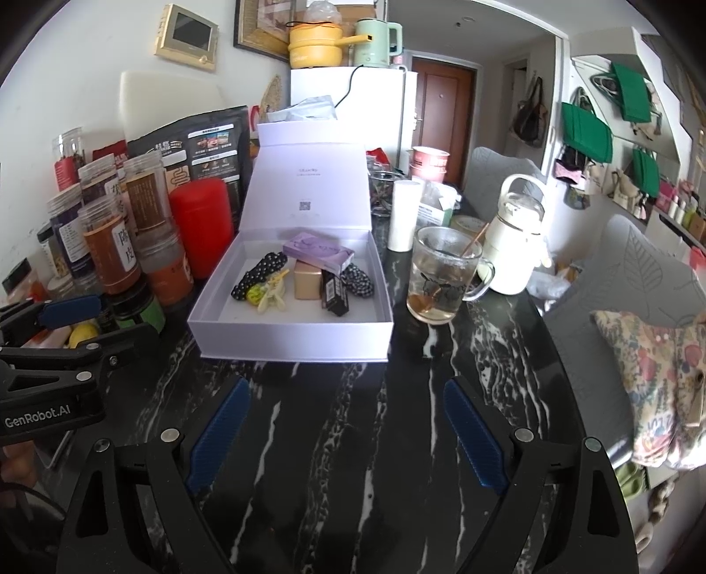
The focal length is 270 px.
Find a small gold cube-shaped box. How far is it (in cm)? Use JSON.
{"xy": [308, 285], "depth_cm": 35.9}
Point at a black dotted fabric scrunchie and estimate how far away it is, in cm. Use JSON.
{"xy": [360, 283], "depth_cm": 37.1}
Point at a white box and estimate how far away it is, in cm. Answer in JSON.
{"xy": [291, 340], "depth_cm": 27.4}
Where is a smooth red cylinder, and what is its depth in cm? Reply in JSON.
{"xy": [202, 228], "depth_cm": 35.4}
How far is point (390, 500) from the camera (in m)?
0.182
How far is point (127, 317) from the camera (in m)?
0.259
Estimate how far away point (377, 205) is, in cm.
66.4
